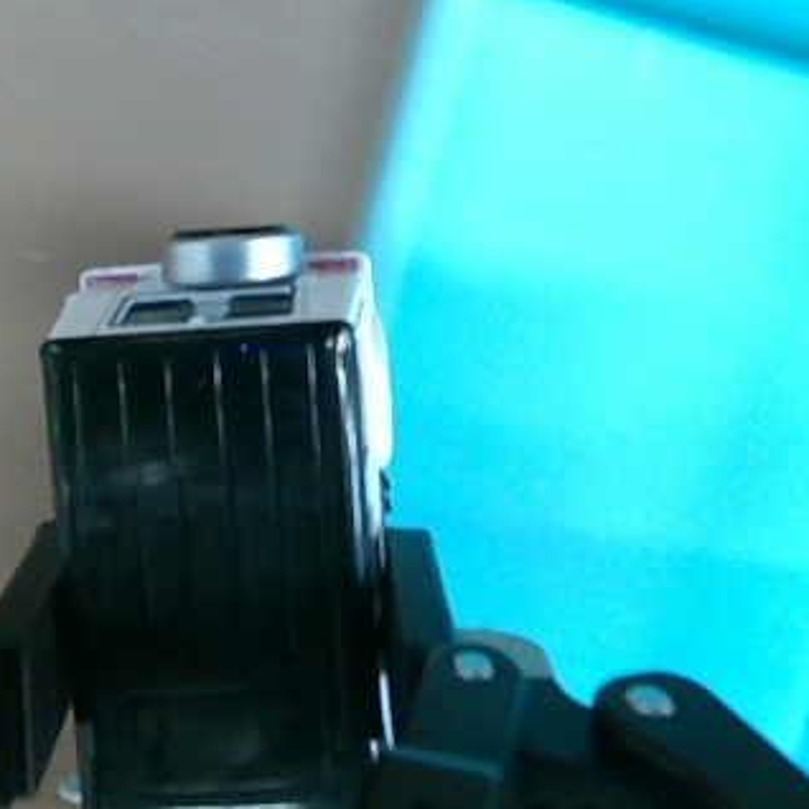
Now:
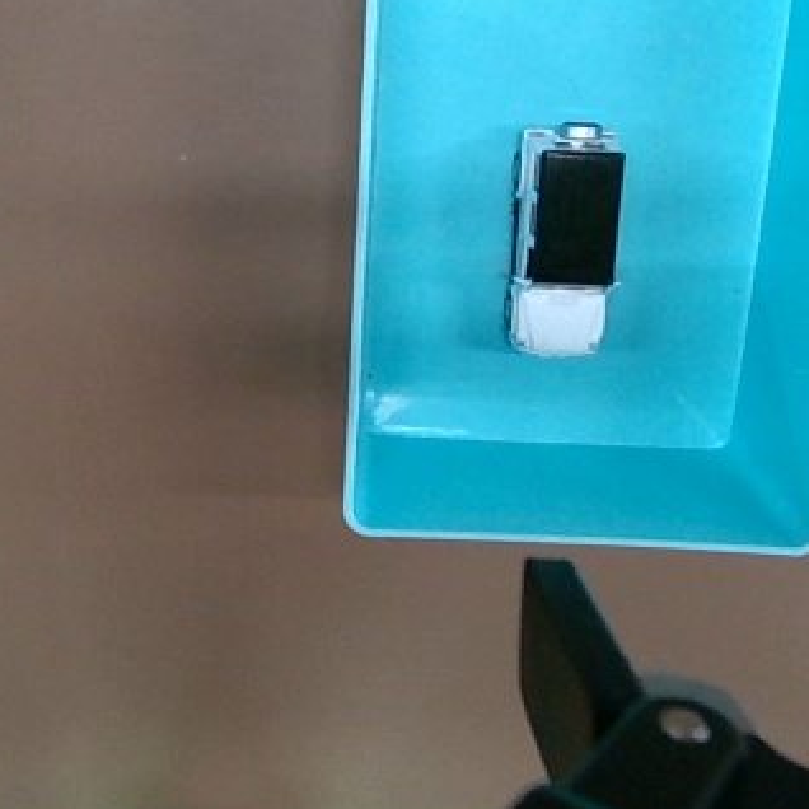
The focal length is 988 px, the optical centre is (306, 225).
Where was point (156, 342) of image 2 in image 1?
out of view
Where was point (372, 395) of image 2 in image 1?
hidden
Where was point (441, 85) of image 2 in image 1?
[469, 228]
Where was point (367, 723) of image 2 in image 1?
out of view
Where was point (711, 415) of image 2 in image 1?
hidden
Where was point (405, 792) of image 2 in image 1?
out of view
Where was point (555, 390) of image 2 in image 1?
hidden
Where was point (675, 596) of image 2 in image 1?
out of view
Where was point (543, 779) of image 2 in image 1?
on the gripper
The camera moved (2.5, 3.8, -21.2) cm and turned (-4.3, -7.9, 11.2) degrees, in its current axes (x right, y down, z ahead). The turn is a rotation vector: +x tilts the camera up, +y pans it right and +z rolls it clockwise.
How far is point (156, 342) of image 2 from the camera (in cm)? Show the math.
Match in image 1: out of view, so can't triangulate
Depth: about 58.3 cm
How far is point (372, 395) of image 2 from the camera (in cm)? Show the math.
Match in image 1: hidden, so can't triangulate
Depth: about 58.5 cm
